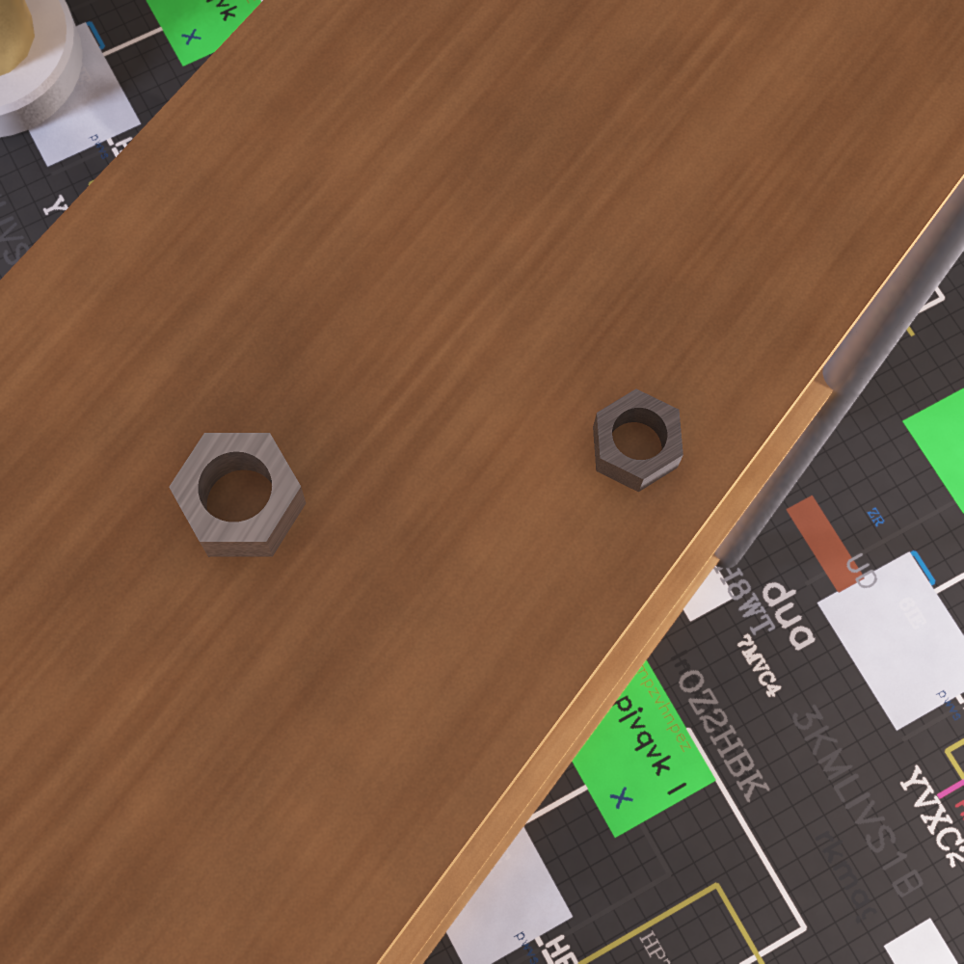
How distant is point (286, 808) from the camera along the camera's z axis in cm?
34.3

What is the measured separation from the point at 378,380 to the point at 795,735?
66.9 cm

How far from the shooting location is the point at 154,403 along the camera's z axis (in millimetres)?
370

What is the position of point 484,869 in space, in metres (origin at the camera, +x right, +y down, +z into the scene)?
(0.001, 0.232, 0.935)

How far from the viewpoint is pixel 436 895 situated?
0.634 meters

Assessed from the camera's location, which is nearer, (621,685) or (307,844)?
(307,844)

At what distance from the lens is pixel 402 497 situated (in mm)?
365

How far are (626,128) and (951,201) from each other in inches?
7.33

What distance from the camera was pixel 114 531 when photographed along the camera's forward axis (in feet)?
1.183

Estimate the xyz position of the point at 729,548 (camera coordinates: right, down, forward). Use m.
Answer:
(0.154, 0.042, 0.967)

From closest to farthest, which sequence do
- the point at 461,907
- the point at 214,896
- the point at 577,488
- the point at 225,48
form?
the point at 214,896
the point at 577,488
the point at 225,48
the point at 461,907

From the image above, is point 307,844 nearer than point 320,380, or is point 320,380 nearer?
point 307,844

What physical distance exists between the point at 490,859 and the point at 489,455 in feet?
2.015

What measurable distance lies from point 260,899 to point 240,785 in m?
0.025

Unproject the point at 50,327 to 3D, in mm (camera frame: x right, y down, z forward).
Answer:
(-104, -37, 375)

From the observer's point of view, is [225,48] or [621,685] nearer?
[225,48]

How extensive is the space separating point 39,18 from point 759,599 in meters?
0.631

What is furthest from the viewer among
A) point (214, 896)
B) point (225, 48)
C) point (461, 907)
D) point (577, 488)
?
point (461, 907)

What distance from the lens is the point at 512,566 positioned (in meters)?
0.360

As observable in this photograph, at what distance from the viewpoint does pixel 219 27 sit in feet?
3.674

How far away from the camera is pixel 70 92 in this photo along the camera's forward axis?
1.095m

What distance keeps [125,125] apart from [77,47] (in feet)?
0.208

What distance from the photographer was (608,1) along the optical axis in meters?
0.406
